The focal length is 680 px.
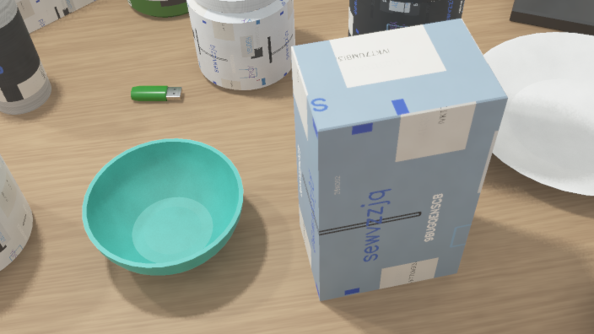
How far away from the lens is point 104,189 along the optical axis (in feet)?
1.579

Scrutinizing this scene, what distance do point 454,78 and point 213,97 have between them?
28.2 cm

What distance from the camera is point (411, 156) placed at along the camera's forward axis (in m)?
0.354

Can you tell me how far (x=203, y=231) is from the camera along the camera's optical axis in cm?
48.8

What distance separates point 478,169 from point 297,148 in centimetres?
11.0

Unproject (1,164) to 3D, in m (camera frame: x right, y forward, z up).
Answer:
(-0.196, 0.449, 0.001)

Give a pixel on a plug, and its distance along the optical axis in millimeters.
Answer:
[156, 93], 573 millimeters

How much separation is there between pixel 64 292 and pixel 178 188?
109mm

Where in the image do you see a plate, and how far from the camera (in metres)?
(583, 114), 0.550 metres

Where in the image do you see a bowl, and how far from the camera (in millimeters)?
(164, 206), 504 millimeters

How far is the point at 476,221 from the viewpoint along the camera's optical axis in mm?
491

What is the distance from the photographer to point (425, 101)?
33.4 centimetres

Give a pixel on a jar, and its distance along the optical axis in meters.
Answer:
(241, 20), 0.522 meters

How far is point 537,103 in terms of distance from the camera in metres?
0.559

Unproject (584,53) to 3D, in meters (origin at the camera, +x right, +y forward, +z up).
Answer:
(0.243, 0.579, 0.096)

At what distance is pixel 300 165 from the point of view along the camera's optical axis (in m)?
0.420

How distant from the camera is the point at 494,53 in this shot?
0.573 meters
